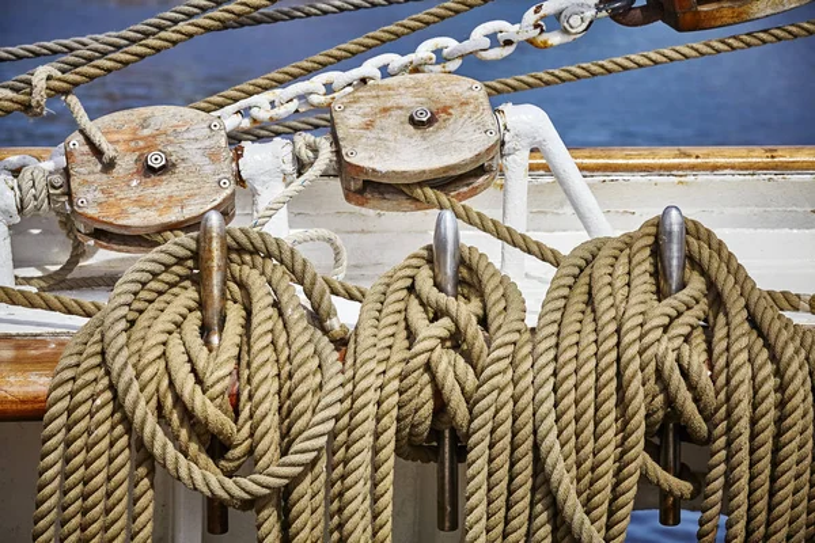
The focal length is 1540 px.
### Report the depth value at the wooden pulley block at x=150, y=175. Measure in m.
2.153m.

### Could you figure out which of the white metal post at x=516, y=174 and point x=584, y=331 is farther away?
The white metal post at x=516, y=174.

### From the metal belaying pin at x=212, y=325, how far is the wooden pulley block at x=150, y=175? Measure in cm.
51.4cm.

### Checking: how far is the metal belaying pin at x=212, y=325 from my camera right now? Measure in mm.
1698mm.

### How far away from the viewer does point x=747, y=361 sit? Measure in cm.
167.3cm.

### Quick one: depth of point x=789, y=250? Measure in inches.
101.2in.

